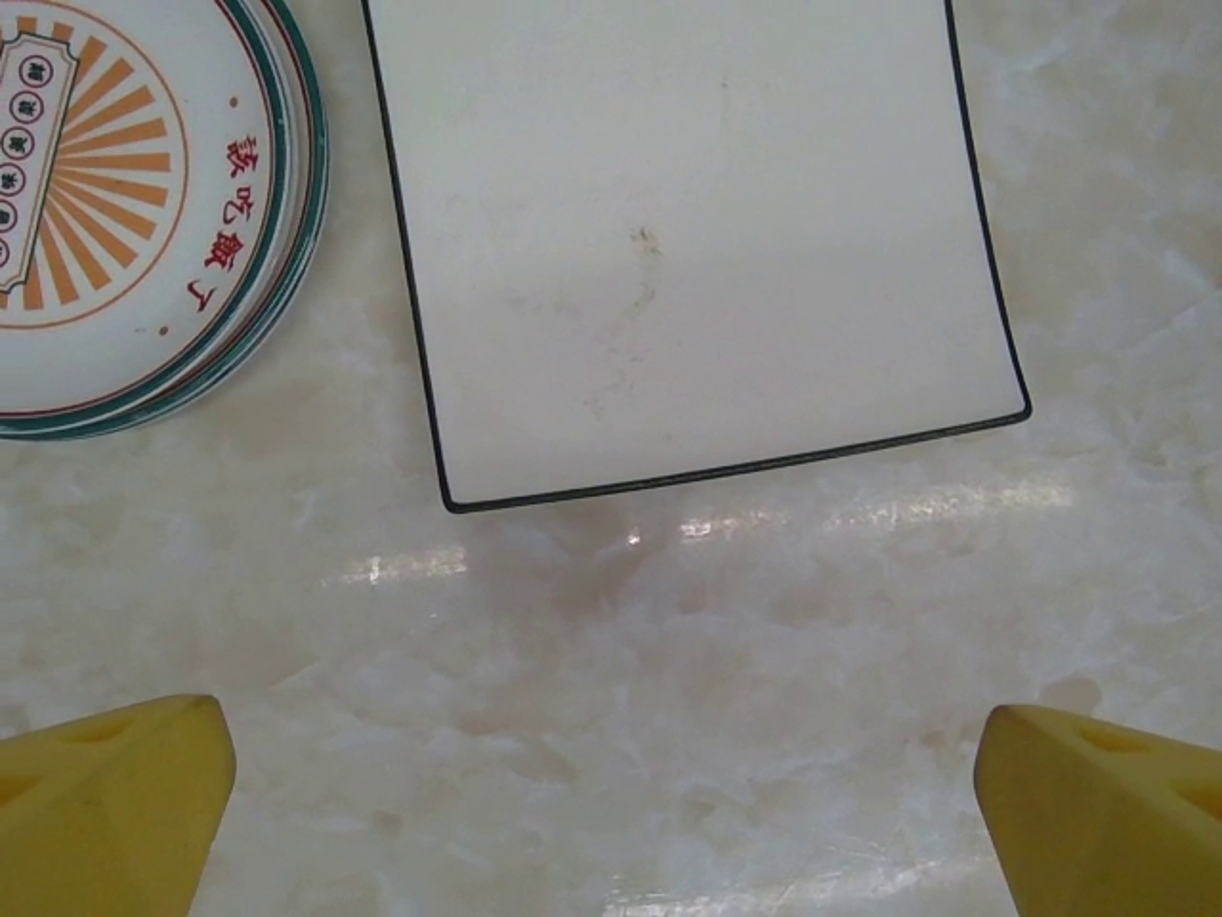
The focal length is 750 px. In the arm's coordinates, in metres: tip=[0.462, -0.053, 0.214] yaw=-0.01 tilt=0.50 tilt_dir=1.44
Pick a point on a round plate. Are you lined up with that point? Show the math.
Round plate: pixel (146, 234)
Going straight down, the gripper lands at: (569, 573)
Error right in the picture: about -0.147 m
Error up in the picture: about 0.120 m
Picture right, in the arm's axes = (cos(yaw), sin(yaw)) = (cos(-0.01), sin(-0.01)) = (1.000, -0.010)
Picture up, in the arm's axes = (-sin(yaw), cos(yaw)) = (0.010, 1.000)
Move = error right * picture right + error up * picture up = -0.147 * (1.000, -0.010) + 0.120 * (0.010, 1.000) = (-0.146, 0.121) m
Goal = tip + move = (0.462, -0.053) + (-0.146, 0.121) = (0.316, 0.068) m
Length of the move = sqrt((-0.146)^2 + 0.121^2) = 0.190 m
Lined up (within 0.02 m)? 0.190 >= 0.02, so no
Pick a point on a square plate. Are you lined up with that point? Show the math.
Square plate: pixel (697, 249)
Going straight down, the gripper lands at: (569, 573)
Error right in the picture: about 0.050 m
Error up in the picture: about 0.127 m
Picture right, in the arm's axes = (cos(yaw), sin(yaw)) = (cos(-0.01), sin(-0.01)) = (1.000, -0.010)
Picture up, in the arm's axes = (-sin(yaw), cos(yaw)) = (0.010, 1.000)
Move = error right * picture right + error up * picture up = 0.050 * (1.000, -0.010) + 0.127 * (0.010, 1.000) = (0.051, 0.127) m
Goal = tip + move = (0.462, -0.053) + (0.051, 0.127) = (0.513, 0.074) m
Length of the move = sqrt(0.051^2 + 0.127^2) = 0.137 m
Lined up (within 0.02 m)? 0.137 >= 0.02, so no
